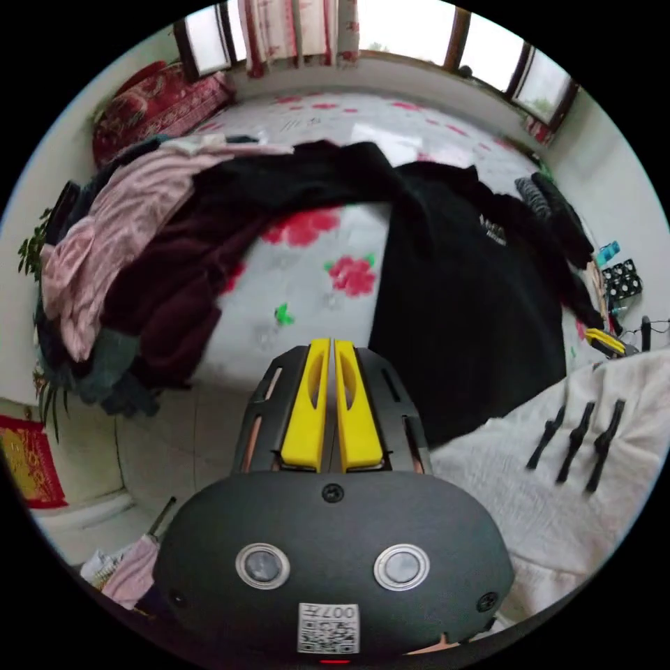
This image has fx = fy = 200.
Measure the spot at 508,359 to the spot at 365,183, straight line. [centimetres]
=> I get 42 cm.
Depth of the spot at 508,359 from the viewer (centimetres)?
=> It's roughly 25 cm from the lens.
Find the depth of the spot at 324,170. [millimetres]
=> The camera is 320 mm from the spot at 324,170.
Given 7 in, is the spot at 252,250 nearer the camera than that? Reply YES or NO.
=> NO.
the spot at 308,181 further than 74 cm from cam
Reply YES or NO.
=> NO.
